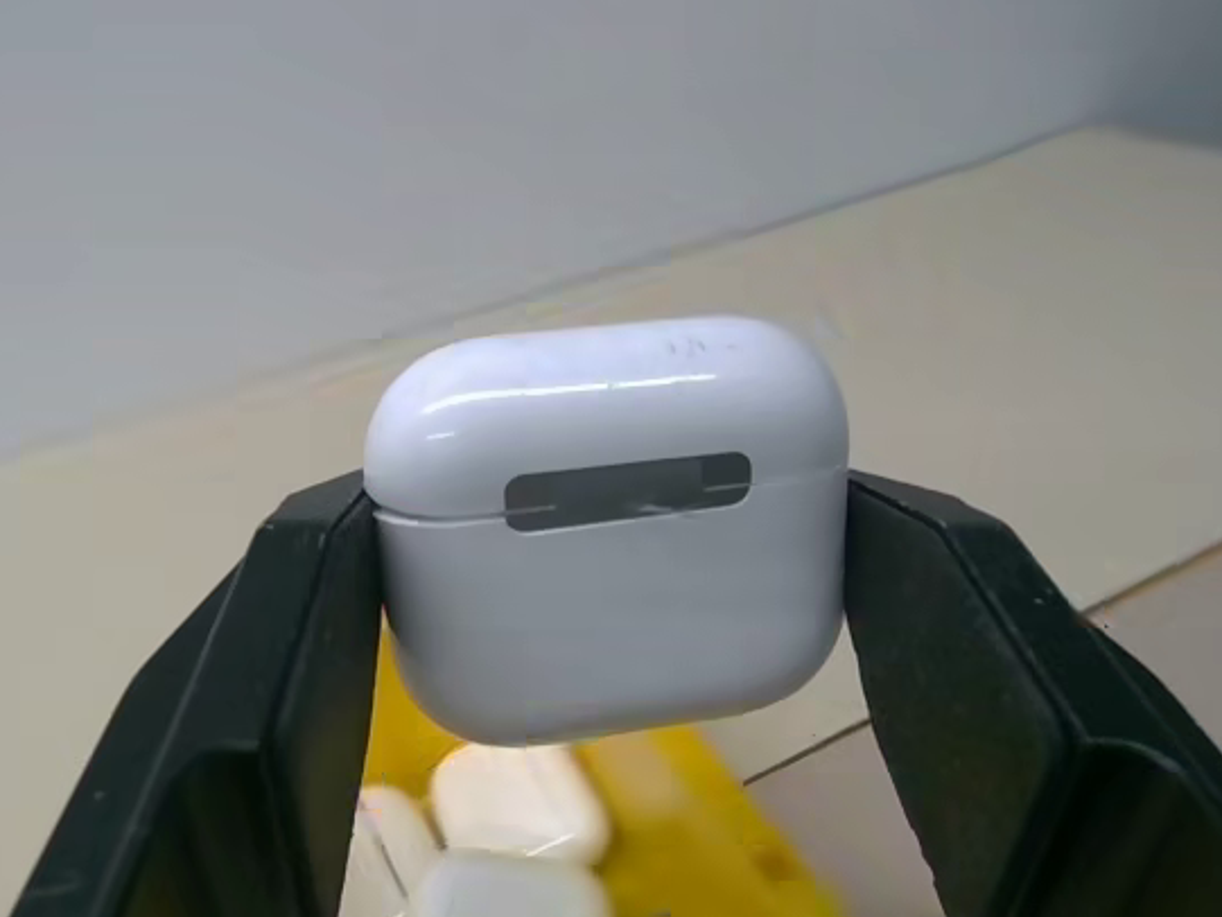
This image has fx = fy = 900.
I'm about to grab the white case at pixel [579, 592]. How wide is it, in inches? No need to be exact. Answer in JSON.
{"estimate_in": 2}
